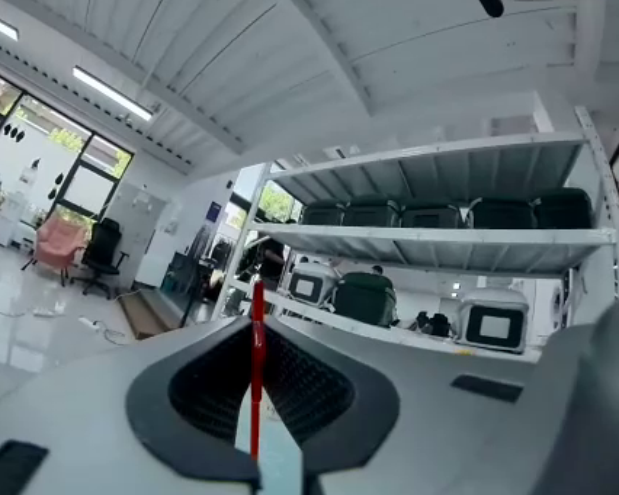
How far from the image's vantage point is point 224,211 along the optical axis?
4744 millimetres

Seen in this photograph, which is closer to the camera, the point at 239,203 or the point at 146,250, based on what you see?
the point at 146,250

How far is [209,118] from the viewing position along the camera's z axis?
2404 mm

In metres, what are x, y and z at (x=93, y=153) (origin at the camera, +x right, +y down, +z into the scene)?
(-3.899, -1.625, 2.516)

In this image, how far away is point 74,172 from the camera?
2.321m

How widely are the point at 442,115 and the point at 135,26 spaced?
9.689 feet

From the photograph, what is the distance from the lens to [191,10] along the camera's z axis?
0.970m

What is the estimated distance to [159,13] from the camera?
3.045ft

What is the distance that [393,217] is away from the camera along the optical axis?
3.706ft

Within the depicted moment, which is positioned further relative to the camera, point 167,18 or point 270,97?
point 270,97

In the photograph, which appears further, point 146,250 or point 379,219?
point 146,250

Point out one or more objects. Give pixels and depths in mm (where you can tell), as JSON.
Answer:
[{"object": "ceiling", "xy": [397, 21], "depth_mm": 1041}, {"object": "thin red stick", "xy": [257, 376]}]

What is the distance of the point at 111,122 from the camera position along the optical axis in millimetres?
2461

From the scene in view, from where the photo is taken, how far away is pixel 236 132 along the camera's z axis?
2.711 metres

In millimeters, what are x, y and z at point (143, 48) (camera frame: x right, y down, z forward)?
(-1645, -2083, 1261)

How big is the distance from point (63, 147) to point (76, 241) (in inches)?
77.54

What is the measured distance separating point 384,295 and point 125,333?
2519 mm

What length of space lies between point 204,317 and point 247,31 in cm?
387.7
